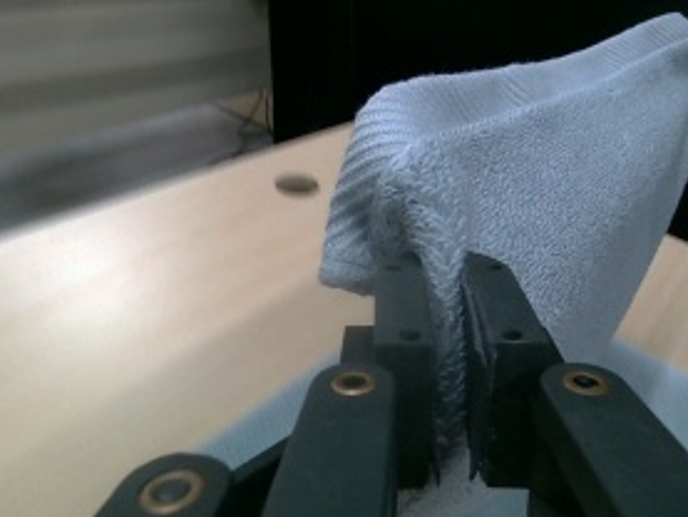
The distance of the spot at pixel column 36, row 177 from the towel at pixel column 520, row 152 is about 1.985 m.
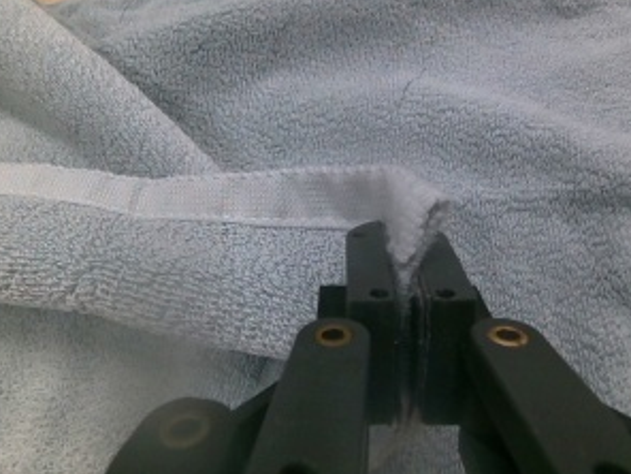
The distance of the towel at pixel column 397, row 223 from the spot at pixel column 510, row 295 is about 0.052 m.
